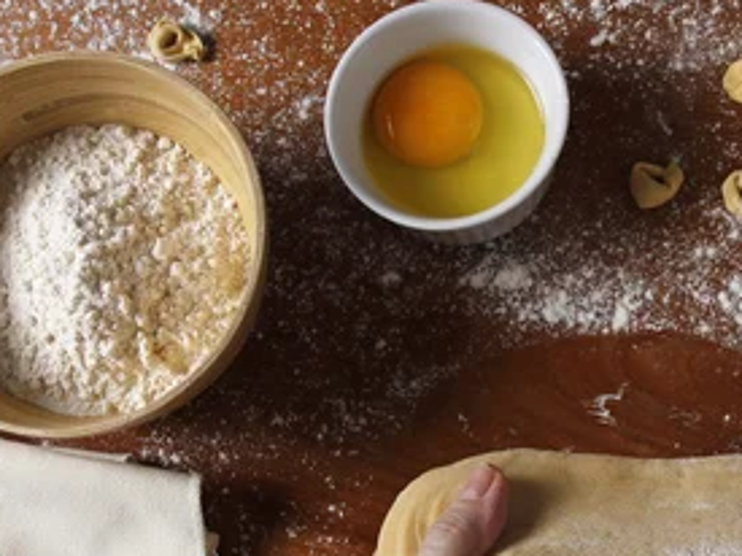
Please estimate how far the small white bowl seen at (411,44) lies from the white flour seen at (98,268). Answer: Looks like 147mm.
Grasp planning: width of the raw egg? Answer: 72mm wide.
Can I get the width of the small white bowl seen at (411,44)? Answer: 90mm or so.
